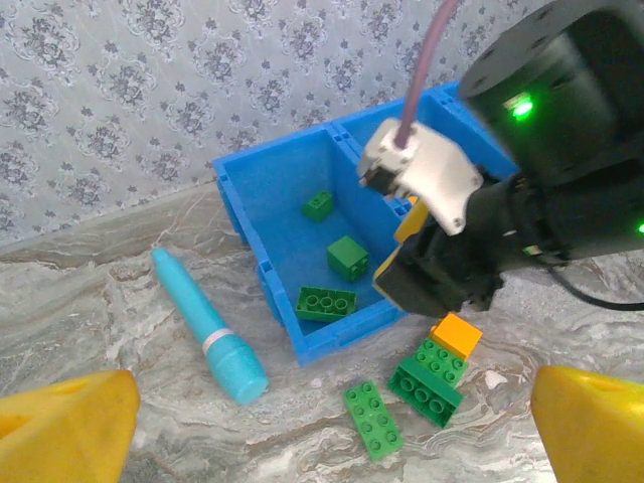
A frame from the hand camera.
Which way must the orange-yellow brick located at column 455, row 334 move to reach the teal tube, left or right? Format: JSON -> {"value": "left"}
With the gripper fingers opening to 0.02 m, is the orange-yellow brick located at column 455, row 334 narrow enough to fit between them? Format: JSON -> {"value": false}
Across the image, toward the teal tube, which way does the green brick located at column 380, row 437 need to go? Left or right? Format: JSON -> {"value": "left"}
